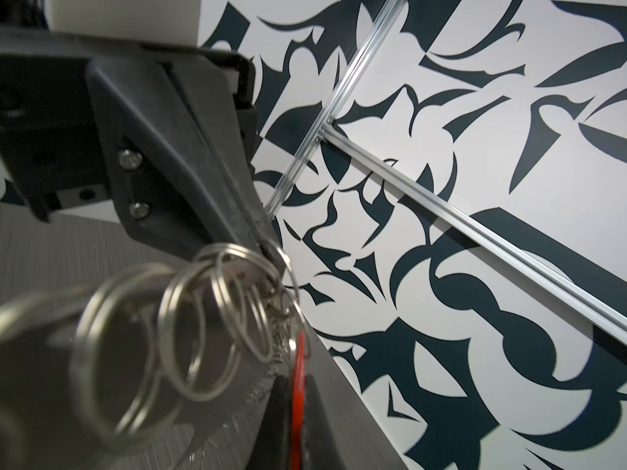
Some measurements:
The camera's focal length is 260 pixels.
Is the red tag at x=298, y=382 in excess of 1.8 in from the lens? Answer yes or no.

Yes.

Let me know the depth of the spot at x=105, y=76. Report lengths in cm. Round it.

Its depth is about 8 cm.

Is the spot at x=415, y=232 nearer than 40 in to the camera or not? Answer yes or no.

Yes.

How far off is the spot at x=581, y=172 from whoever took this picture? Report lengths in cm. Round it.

About 47 cm.

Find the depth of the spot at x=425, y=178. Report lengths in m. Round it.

0.62 m from the camera.

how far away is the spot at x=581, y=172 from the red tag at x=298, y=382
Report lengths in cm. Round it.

About 61 cm apart.

